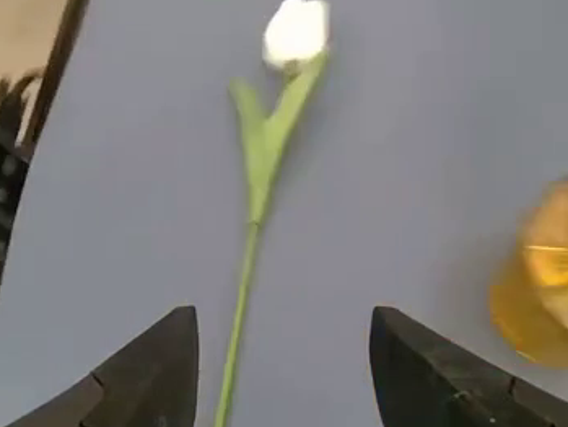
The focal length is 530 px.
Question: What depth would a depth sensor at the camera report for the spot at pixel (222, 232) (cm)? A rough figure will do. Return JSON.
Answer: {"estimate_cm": 30}

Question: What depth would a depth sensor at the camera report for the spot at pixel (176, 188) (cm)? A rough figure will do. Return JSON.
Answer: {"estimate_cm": 31}

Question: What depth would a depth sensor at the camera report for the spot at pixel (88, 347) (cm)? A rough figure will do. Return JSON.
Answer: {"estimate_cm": 28}

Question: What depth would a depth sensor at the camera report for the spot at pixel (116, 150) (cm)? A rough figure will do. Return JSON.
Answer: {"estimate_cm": 33}

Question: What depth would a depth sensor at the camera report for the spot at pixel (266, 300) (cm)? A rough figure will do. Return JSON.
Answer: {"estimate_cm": 28}

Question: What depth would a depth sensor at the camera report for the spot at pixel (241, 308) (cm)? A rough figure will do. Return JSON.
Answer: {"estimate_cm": 28}

